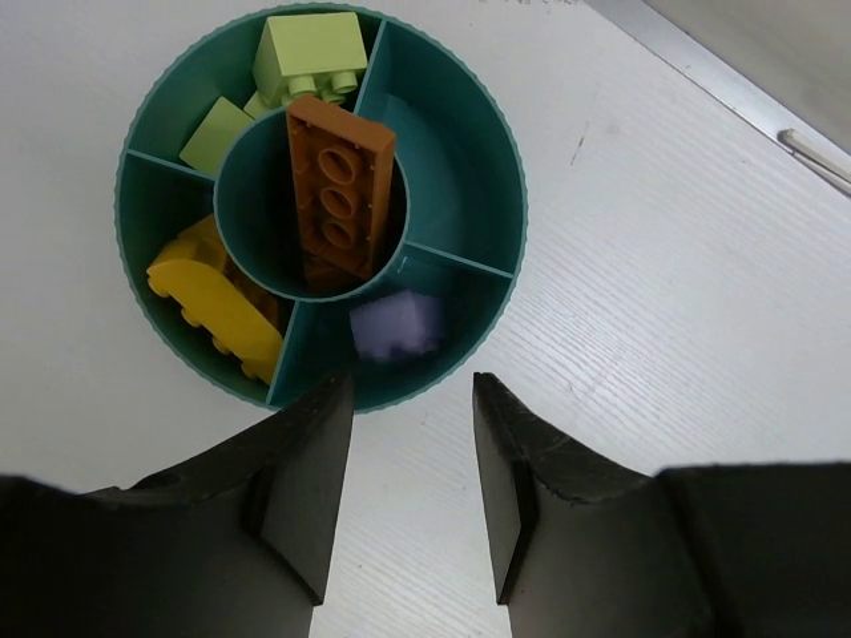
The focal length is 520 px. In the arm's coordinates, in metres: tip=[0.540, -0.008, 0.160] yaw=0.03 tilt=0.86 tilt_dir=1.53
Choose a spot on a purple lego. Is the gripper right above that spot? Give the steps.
Purple lego: at (400, 326)
Spot straight below the gripper: (402, 358)
Gap right in the picture ≈ -0.001 m
Gap up in the picture ≈ 0.014 m
Picture right, in the arm's axes = (cos(yaw), sin(yaw)) = (cos(0.03), sin(0.03)) = (1.000, 0.030)
Picture up, in the arm's axes = (-sin(yaw), cos(yaw)) = (-0.030, 1.000)
Move = gap right × picture right + gap up × picture up = -0.001 × (1.000, 0.030) + 0.014 × (-0.030, 1.000) = (-0.001, 0.014) m
Target = tip + move = (0.540, -0.008) + (-0.001, 0.014) = (0.539, 0.006) m
Distance to move = √((-0.001)² + 0.014²) = 0.014 m
Lined up (within 0.02 m)? 0.014 < 0.02, so yes
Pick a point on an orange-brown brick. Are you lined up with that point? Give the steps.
Orange-brown brick: at (341, 152)
Spot straight below the gripper: (402, 358)
Gap right in the picture ≈ -0.019 m
Gap up in the picture ≈ 0.068 m
Picture right, in the arm's axes = (cos(yaw), sin(yaw)) = (cos(0.03), sin(0.03)) = (1.000, 0.030)
Picture up, in the arm's axes = (-sin(yaw), cos(yaw)) = (-0.030, 1.000)
Move = gap right × picture right + gap up × picture up = -0.019 × (1.000, 0.030) + 0.068 × (-0.030, 1.000) = (-0.021, 0.067) m
Target = tip + move = (0.540, -0.008) + (-0.021, 0.067) = (0.519, 0.059) m
Distance to move = √((-0.021)² + 0.067²) = 0.070 m
Lined up (within 0.02 m)? 0.070 ≥ 0.02, so no
